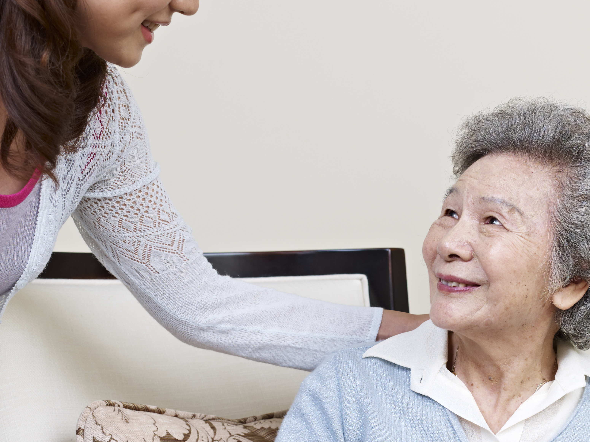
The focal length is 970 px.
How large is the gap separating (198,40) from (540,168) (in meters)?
1.76

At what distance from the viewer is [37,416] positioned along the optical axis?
1425 millimetres

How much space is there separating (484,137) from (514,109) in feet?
0.19

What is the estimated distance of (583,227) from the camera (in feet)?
4.28

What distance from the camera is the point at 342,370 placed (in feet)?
4.57

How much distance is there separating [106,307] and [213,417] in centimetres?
27

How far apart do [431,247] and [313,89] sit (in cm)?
160

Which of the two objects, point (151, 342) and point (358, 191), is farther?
point (358, 191)

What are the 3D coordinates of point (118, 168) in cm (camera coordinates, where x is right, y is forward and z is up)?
(-24, 133, 7)

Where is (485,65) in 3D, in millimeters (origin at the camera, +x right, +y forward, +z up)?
(549, 2856, 452)

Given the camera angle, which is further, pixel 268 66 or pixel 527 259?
pixel 268 66

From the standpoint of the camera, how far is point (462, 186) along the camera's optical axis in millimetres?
1361

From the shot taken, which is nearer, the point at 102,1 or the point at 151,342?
the point at 102,1

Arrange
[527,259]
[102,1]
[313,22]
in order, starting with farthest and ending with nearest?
[313,22]
[527,259]
[102,1]

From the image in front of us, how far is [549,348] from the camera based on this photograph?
4.62ft

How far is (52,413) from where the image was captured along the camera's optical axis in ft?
4.73

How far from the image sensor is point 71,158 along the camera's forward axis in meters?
1.22

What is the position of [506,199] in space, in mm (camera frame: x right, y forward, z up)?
(283, 1318, 29)

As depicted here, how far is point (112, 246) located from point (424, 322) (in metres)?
0.48

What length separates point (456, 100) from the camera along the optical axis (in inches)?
113

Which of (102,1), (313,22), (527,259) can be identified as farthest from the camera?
(313,22)

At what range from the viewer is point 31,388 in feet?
4.75

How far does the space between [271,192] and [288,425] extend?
1618mm
